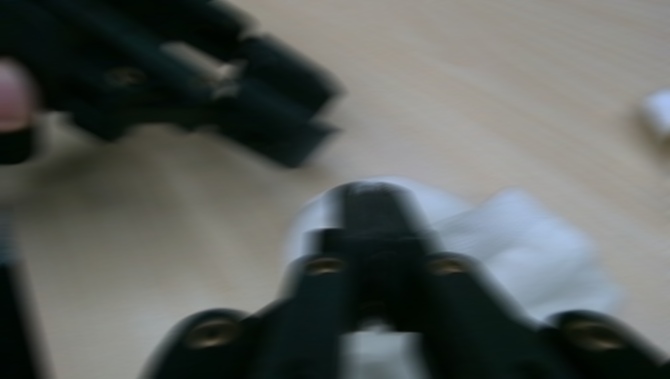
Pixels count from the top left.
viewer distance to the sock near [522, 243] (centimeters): 9
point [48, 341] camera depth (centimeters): 14
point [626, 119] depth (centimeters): 16
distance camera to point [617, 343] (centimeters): 5
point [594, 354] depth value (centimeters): 5
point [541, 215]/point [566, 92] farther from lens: point [566, 92]
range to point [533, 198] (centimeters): 15
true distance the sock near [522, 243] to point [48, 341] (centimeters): 18
